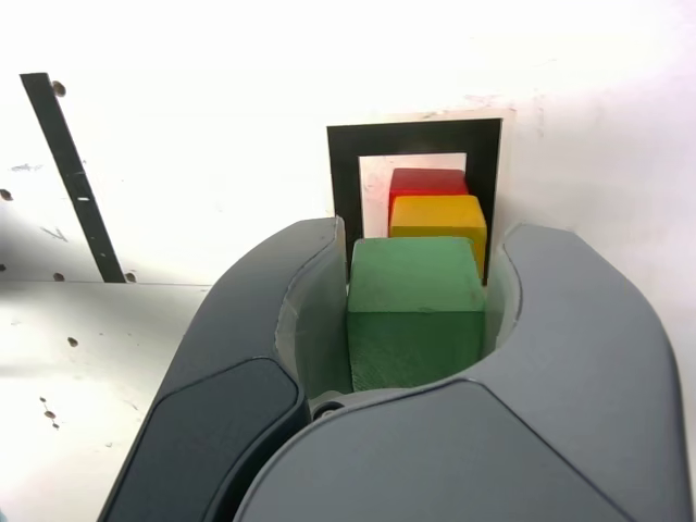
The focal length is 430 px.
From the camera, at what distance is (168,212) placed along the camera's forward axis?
29.1 centimetres

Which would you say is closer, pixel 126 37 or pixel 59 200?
pixel 126 37

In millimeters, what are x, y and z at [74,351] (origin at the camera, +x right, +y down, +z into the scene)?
(-240, 80, 374)

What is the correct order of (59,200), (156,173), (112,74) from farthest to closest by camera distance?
(59,200), (156,173), (112,74)

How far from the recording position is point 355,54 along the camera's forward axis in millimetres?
226

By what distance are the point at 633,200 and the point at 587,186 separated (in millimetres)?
27

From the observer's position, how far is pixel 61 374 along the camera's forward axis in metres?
0.393

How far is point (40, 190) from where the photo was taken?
299 mm

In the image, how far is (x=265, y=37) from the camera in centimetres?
22.9

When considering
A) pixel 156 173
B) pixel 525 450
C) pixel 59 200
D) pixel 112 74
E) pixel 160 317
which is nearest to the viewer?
pixel 525 450

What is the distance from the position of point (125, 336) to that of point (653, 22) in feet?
1.328

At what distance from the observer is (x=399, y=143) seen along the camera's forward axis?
0.244m

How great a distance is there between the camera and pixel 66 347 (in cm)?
37.3

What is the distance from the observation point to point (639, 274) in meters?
0.258

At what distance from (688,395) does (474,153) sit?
232 mm

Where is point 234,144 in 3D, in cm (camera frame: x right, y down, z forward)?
(-6.8, -7.2, 26.0)

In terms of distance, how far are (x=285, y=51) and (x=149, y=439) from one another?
0.719 feet

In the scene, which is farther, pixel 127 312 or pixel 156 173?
pixel 127 312

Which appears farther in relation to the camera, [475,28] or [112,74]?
[112,74]

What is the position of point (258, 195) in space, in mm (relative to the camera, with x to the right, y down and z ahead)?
(-56, -43, 274)

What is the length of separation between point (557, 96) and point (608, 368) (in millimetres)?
202

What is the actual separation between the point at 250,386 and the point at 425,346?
6.5cm

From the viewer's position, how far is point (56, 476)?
48.0 cm
